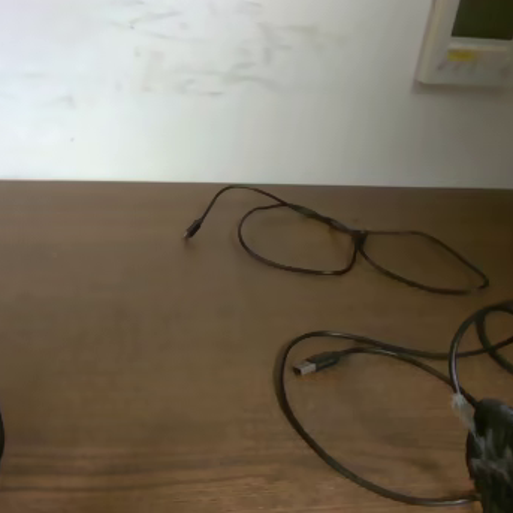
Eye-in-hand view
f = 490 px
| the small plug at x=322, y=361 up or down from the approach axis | down |
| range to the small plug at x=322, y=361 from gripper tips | 26.9 centimeters |
